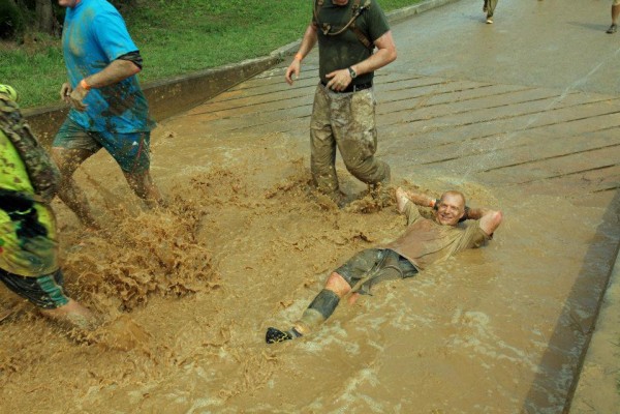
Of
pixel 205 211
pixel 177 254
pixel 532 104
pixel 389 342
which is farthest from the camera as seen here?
pixel 532 104

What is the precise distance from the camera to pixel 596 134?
6469 millimetres

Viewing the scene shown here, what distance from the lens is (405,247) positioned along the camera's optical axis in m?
4.50

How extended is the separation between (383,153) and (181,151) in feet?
7.43

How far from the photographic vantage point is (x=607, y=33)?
1047cm

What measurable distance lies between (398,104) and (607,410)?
5.57 metres

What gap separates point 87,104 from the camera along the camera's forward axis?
4332 mm

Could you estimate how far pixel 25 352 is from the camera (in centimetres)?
362

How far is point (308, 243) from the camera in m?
4.84

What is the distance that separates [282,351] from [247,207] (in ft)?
6.85

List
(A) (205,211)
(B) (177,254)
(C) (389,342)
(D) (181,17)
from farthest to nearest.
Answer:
(D) (181,17)
(A) (205,211)
(B) (177,254)
(C) (389,342)

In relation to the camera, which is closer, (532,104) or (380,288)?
(380,288)

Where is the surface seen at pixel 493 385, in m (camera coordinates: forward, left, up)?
(3.27, -1.00, -0.97)

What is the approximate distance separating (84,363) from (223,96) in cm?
546

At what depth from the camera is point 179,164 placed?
6457 mm

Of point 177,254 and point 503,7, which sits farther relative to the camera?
point 503,7

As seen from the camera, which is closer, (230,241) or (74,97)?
(74,97)

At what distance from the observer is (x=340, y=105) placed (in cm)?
475

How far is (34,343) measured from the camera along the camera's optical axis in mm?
3682

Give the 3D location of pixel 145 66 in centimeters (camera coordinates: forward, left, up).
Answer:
(829, 227, 193)

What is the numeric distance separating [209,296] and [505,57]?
708 centimetres

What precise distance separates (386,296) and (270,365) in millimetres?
1034

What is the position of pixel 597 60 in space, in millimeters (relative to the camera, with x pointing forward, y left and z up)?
(8914, -4269, 2169)
